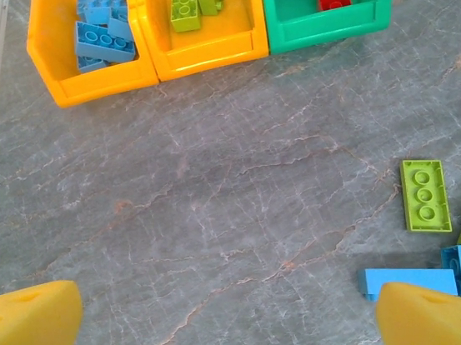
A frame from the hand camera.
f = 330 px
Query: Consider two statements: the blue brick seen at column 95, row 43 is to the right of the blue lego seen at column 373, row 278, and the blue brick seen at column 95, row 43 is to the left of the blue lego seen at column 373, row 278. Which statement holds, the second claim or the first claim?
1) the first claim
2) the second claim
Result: 2) the second claim
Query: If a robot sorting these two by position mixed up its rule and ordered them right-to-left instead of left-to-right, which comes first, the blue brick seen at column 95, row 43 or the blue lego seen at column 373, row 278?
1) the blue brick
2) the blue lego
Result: 2) the blue lego
